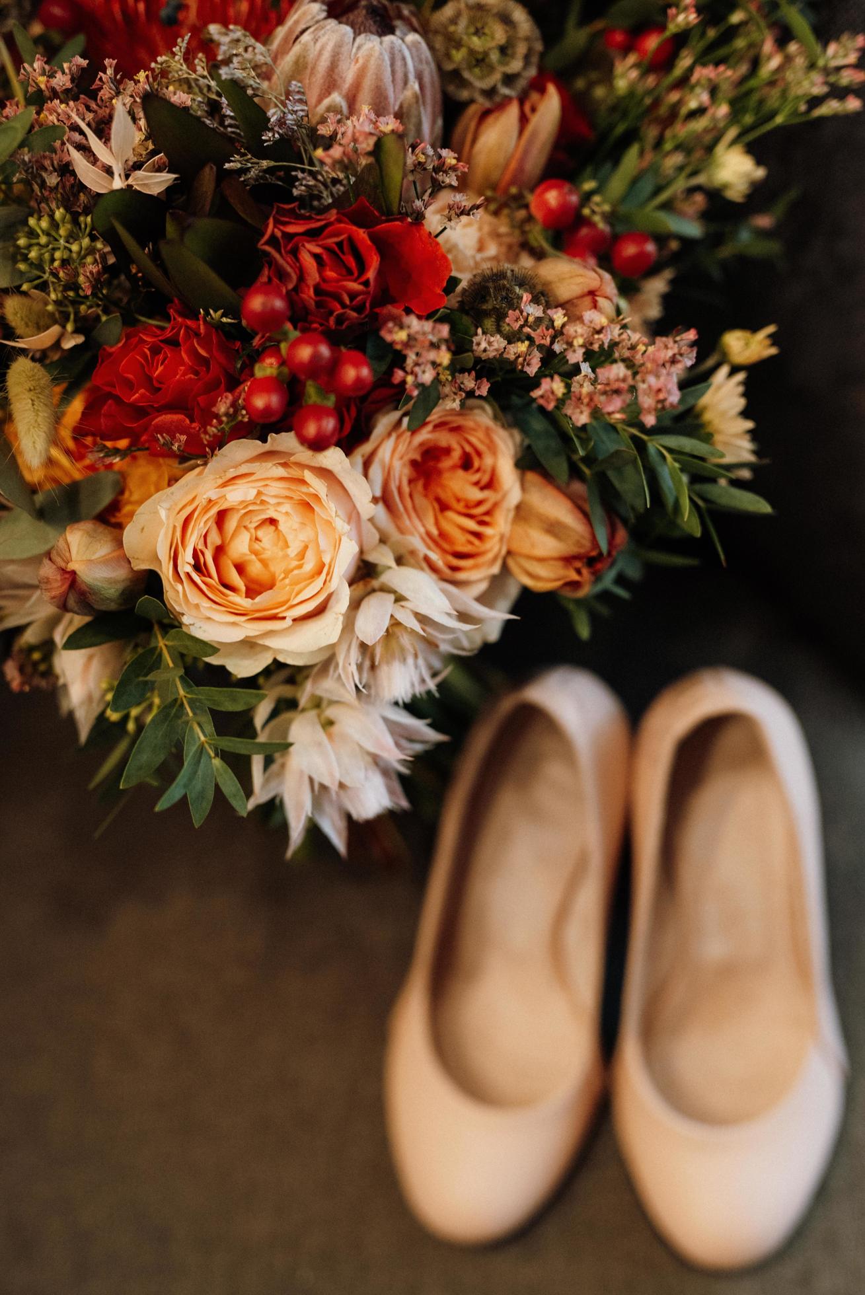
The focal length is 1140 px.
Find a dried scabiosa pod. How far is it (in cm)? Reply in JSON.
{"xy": [500, 296], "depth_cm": 30.7}
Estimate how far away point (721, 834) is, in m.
0.500
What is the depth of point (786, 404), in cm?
47.2
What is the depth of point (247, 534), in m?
0.289
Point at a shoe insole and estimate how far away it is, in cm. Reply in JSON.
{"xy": [725, 934], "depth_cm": 49.7}
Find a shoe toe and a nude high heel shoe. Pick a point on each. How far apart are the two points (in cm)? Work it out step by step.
Shoe toe: pixel (732, 1171), depth ≈ 44.7 cm
Nude high heel shoe: pixel (727, 975), depth ≈ 49.3 cm
Difference across the image ≈ 6.4 cm
Depth difference = 49.3 - 44.7 = 4.6 cm
Total distance = √(difference across the image² + depth difference²) = √(6.4² + 4.6²) = 7.9 cm
